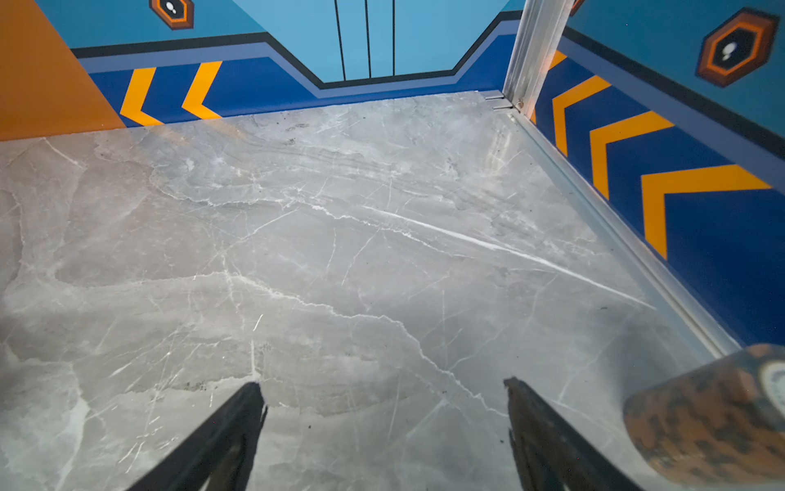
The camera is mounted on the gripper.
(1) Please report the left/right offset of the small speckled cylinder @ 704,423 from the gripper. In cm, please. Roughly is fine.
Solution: Approximately 13cm right.
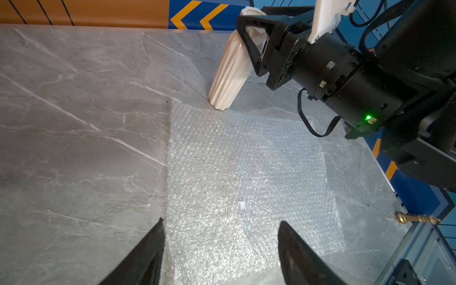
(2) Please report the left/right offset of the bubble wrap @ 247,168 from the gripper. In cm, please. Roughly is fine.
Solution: Approximately 5cm right.
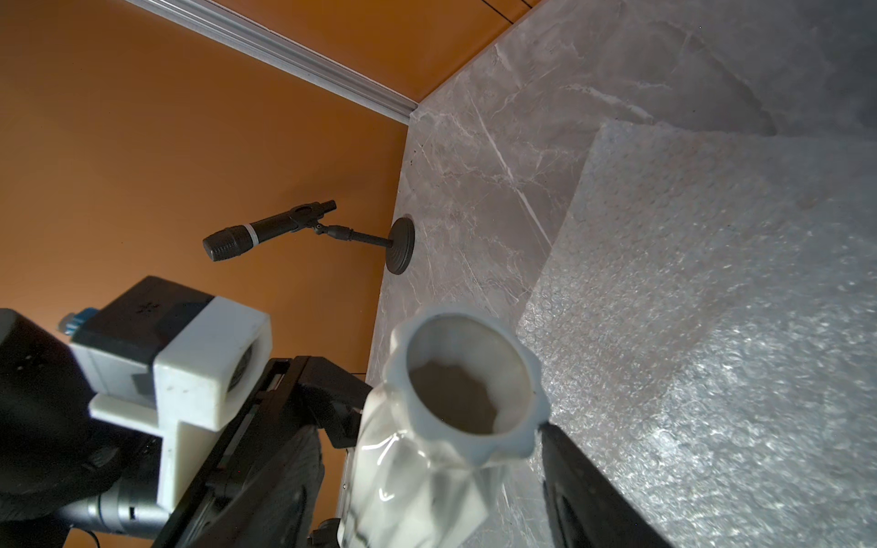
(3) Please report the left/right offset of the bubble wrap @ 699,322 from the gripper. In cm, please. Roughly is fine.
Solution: Approximately 18cm right.
